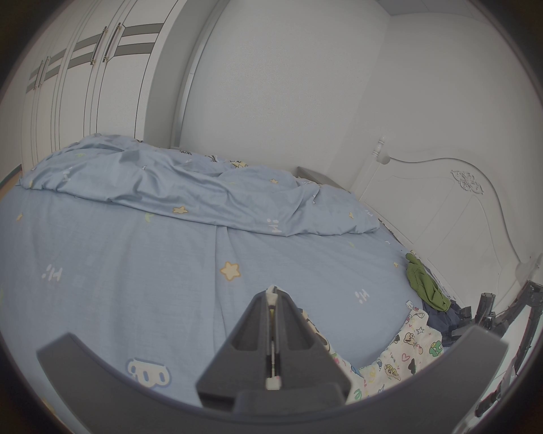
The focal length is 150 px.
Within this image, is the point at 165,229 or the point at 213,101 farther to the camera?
the point at 213,101

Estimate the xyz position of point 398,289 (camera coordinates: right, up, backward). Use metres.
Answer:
(0.409, -0.234, -0.348)

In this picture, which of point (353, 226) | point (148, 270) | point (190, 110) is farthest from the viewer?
point (190, 110)

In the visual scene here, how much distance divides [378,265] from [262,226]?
0.42m

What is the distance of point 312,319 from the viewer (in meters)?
0.21

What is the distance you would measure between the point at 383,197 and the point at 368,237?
1.833 feet

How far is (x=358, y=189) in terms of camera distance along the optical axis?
1.13m

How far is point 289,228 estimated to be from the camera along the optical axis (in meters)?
0.40

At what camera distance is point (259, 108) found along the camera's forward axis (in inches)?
41.96

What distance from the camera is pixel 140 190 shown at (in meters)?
0.27

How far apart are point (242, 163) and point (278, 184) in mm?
352

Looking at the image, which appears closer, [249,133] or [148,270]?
[148,270]

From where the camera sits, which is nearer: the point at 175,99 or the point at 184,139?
the point at 175,99

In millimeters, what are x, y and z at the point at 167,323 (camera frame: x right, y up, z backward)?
(-132, -137, -137)

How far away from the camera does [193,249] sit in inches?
9.87

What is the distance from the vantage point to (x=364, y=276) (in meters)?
0.35

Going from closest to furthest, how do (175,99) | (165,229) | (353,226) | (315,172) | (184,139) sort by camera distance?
(165,229) → (353,226) → (175,99) → (184,139) → (315,172)

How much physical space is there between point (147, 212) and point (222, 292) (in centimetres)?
24.9

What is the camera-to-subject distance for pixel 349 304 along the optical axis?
26.1cm

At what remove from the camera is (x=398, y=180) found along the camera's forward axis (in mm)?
804

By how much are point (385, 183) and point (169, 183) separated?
125.2 centimetres

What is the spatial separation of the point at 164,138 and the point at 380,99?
1.83 metres

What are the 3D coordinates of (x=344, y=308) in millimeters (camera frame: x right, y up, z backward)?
(148, -185, -248)
